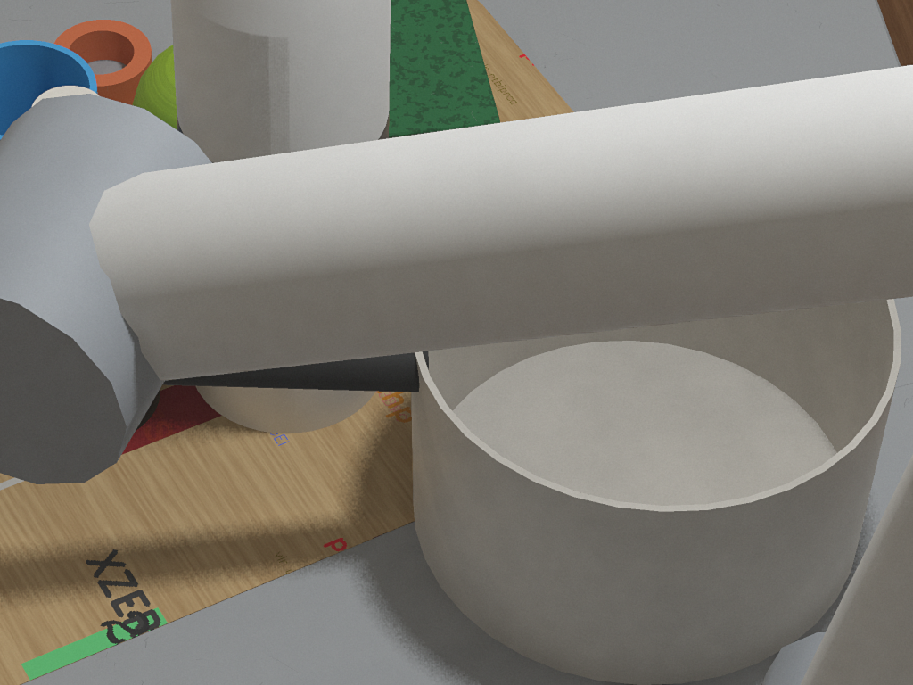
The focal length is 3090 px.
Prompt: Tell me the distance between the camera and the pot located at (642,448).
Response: roughly 4.5 feet

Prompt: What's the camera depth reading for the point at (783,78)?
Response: roughly 5.0 feet

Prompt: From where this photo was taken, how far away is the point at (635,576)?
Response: roughly 4.0 feet

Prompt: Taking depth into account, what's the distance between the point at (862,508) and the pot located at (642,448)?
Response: roughly 0.4 feet

